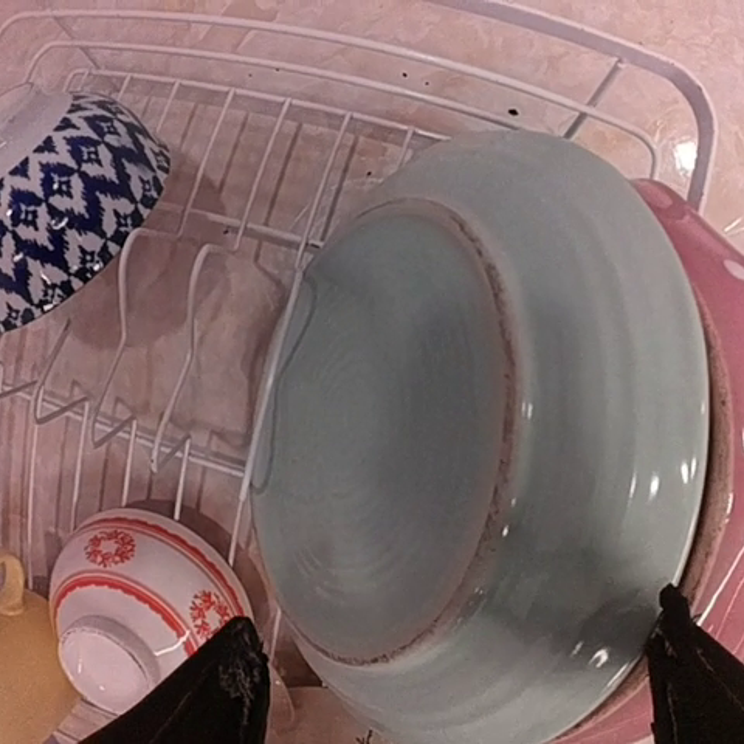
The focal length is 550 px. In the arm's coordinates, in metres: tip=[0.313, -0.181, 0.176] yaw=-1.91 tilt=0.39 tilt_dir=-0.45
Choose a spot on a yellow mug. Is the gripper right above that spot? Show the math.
Yellow mug: pixel (14, 639)
Spot straight below the gripper: (451, 617)
Gap right in the picture ≈ -0.222 m
Gap up in the picture ≈ -0.088 m
Picture right, in the arm's axes = (cos(yaw), sin(yaw)) = (cos(-1.91), sin(-1.91)) = (-0.333, -0.943)
Picture up, in the arm's axes = (-sin(yaw), cos(yaw)) = (0.943, -0.333)
Move = gap right * picture right + gap up * picture up = -0.222 * (-0.333, -0.943) + (-0.088) * (0.943, -0.333) = (-0.009, 0.239) m
Goal = tip + move = (0.313, -0.181) + (-0.009, 0.239) = (0.304, 0.058) m
Distance to move = sqrt((-0.009)^2 + 0.239^2) = 0.239 m
Lined up (within 0.02 m)? 0.239 >= 0.02, so no
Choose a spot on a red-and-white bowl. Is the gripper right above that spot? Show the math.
Red-and-white bowl: pixel (141, 589)
Spot straight below the gripper: (451, 617)
Gap right in the picture ≈ -0.130 m
Gap up in the picture ≈ -0.047 m (measured parallel to the ground, though from here the point appears above the landing spot)
Picture right, in the arm's axes = (cos(yaw), sin(yaw)) = (cos(-1.91), sin(-1.91)) = (-0.333, -0.943)
Picture up, in the arm's axes = (-sin(yaw), cos(yaw)) = (0.943, -0.333)
Move = gap right * picture right + gap up * picture up = -0.130 * (-0.333, -0.943) + (-0.047) * (0.943, -0.333) = (-0.001, 0.138) m
Goal = tip + move = (0.313, -0.181) + (-0.001, 0.138) = (0.312, -0.043) m
Distance to move = sqrt((-0.001)^2 + 0.138^2) = 0.138 m
Lined up (within 0.02 m)? 0.138 >= 0.02, so no
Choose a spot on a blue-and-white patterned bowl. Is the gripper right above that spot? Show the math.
Blue-and-white patterned bowl: pixel (59, 174)
Spot straight below the gripper: (451, 617)
Gap right in the picture ≈ -0.124 m
Gap up in the picture ≈ 0.115 m
Picture right, in the arm's axes = (cos(yaw), sin(yaw)) = (cos(-1.91), sin(-1.91)) = (-0.333, -0.943)
Picture up, in the arm's axes = (-sin(yaw), cos(yaw)) = (0.943, -0.333)
Move = gap right * picture right + gap up * picture up = -0.124 * (-0.333, -0.943) + 0.115 * (0.943, -0.333) = (0.150, 0.079) m
Goal = tip + move = (0.313, -0.181) + (0.150, 0.079) = (0.463, -0.102) m
Distance to move = sqrt(0.150^2 + 0.079^2) = 0.170 m
Lined up (within 0.02 m)? 0.170 >= 0.02, so no
